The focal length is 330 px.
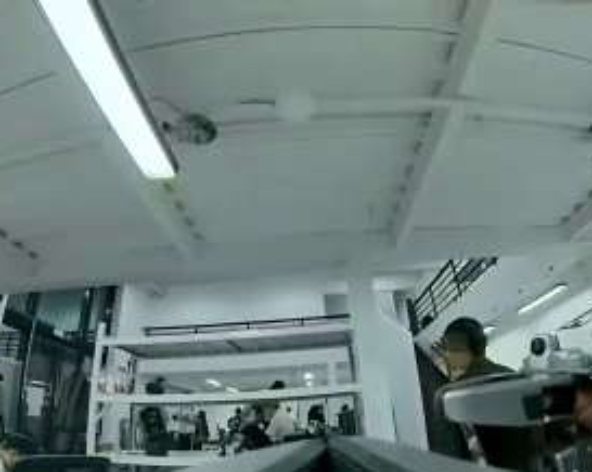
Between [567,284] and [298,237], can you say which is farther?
[567,284]

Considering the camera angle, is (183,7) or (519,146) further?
(519,146)

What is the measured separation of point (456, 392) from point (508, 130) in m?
2.432

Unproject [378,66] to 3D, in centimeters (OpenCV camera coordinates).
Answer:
(43.8, -95.2, 168.8)

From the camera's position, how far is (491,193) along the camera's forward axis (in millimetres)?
2608

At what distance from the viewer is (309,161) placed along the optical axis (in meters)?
2.324

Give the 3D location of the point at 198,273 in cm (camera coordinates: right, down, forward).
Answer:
(-96.2, 36.2, 314.0)

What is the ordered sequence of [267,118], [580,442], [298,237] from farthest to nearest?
[298,237], [267,118], [580,442]

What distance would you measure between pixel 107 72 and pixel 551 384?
165.3 cm

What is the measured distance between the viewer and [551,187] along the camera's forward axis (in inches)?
98.58

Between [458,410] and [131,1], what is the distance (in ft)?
6.155

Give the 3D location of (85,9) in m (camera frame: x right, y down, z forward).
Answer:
(-0.778, -0.849, 0.993)

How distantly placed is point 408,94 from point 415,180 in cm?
70.3

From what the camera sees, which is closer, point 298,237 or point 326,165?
point 326,165

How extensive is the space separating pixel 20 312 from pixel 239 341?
5.185 metres

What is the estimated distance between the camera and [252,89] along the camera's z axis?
5.915 ft

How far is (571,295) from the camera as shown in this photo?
3.722 meters

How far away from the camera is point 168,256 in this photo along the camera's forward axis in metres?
3.179

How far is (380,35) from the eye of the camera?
1533 mm

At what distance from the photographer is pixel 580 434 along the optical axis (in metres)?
0.174

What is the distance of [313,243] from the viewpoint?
316.0cm

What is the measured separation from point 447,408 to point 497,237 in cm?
344.3

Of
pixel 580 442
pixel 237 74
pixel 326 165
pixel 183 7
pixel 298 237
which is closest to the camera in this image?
pixel 580 442
